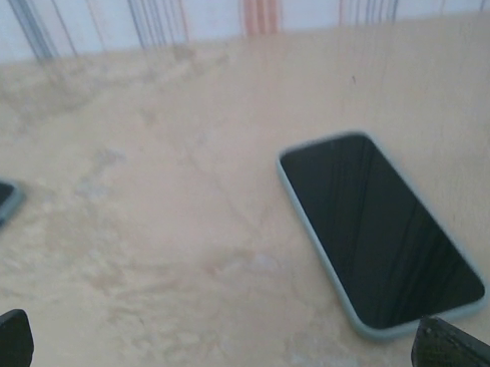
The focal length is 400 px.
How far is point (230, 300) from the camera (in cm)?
23.4
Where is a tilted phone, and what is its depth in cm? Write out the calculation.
Location: (380, 234)
Endpoints: (320, 259), (426, 208)
Span in pixels = √((426 - 320)² + (259 - 208)²) = 118 px
Actual span ≈ 7.4 cm
Distance = focal length · actual span / span in pixels = 400 · 7.4 / 118 = 25.1 cm
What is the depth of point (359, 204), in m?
0.254
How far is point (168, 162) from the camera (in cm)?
32.3
